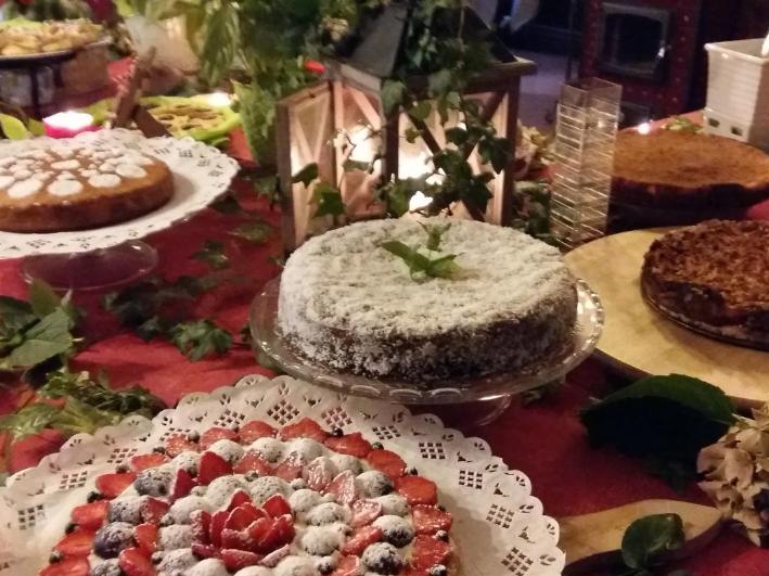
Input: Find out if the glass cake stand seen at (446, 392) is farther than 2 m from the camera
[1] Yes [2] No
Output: [2]
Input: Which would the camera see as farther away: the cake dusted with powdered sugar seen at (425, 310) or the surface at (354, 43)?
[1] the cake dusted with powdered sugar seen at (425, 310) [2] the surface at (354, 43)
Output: [2]
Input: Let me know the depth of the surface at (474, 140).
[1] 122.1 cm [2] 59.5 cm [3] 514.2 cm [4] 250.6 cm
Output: [1]
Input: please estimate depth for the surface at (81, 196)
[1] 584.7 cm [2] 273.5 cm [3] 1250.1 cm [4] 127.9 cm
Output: [4]
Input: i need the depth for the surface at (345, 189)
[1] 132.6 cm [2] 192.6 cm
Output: [1]
